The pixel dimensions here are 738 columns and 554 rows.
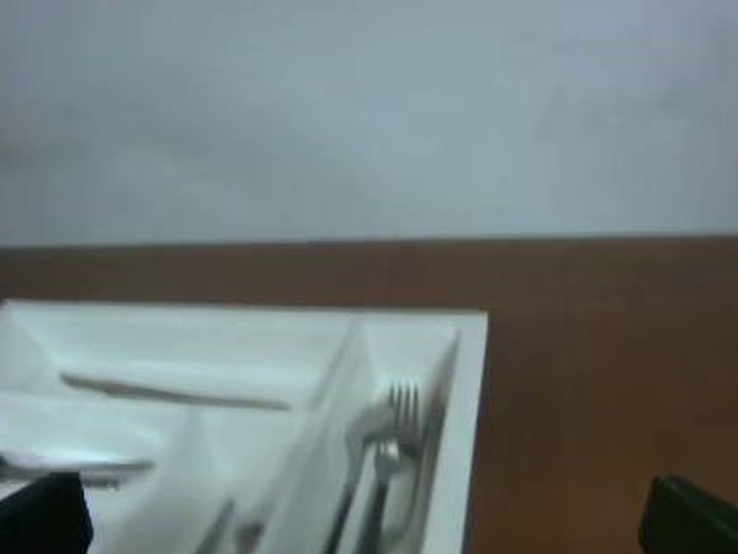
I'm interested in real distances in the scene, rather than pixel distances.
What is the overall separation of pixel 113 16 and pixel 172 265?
0.273m

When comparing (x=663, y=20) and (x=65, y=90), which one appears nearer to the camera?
(x=663, y=20)

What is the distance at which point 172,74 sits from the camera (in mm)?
632

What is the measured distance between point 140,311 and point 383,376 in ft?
0.734

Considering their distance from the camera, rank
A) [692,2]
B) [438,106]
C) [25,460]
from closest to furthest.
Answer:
[25,460] → [692,2] → [438,106]

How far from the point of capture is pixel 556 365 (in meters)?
0.431

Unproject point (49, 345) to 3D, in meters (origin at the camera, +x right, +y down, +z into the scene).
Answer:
(-0.290, 0.063, 0.517)

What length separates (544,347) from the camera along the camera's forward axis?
1.478 feet

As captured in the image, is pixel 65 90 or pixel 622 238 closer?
pixel 622 238

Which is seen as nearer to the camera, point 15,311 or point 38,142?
point 15,311

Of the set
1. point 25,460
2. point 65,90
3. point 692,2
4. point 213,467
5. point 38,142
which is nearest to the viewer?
point 213,467

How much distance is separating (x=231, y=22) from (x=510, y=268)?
37.5 cm

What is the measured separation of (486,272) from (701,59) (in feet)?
0.860

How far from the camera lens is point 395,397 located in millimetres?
401

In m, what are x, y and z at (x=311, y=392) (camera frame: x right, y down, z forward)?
(-0.043, 0.087, 0.434)

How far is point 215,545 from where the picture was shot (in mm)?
330

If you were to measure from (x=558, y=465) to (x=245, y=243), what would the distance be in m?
0.461

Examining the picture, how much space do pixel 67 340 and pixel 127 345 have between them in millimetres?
61

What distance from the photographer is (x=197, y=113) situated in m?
0.649

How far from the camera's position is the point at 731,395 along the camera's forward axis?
382 mm

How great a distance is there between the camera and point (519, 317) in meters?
0.492

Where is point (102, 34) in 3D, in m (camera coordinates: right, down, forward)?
(-0.290, -0.264, 0.629)

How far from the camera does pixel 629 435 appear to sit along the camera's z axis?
36.3cm
